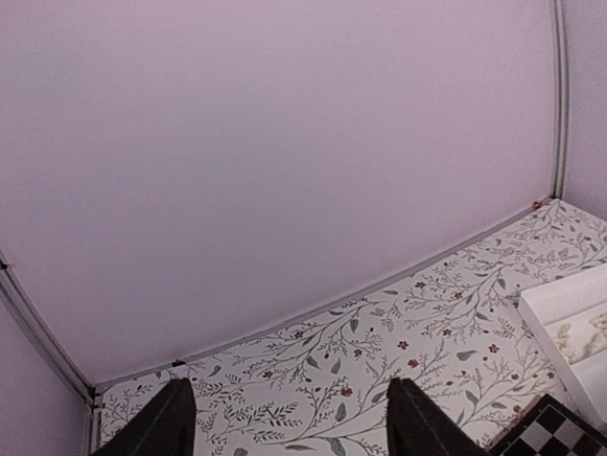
How far is the point at (485, 378) from me, looking through this camera, in mm?
Answer: roughly 426 mm
How much distance separates the camera from the point at (163, 130), in mm?
Answer: roughly 440 mm
Calculate the distance from the point at (485, 378) to the point at (163, 130). (Unit: mm)
Answer: roughly 558 mm
